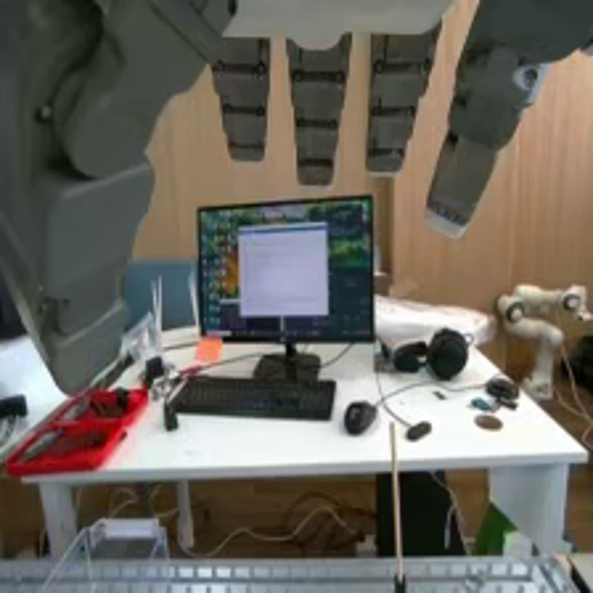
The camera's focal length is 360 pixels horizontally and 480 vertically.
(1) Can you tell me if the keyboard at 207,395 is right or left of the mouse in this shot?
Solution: Left.
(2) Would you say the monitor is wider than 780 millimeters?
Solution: No.
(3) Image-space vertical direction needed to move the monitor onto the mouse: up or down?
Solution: Down.
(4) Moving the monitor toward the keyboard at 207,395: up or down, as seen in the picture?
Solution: Down.
